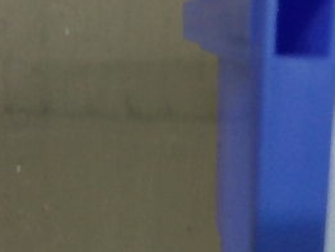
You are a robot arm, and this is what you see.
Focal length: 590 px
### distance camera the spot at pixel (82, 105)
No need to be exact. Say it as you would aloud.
three hundred five millimetres

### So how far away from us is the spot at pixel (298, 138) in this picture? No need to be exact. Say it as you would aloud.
eighty-six millimetres

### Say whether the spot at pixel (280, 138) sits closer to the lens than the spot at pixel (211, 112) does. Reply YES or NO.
YES

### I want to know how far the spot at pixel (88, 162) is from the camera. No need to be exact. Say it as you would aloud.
three hundred nine millimetres

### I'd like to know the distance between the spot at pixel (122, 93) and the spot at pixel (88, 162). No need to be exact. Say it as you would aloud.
forty millimetres

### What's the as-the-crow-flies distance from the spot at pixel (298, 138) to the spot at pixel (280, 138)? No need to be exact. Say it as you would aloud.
three millimetres

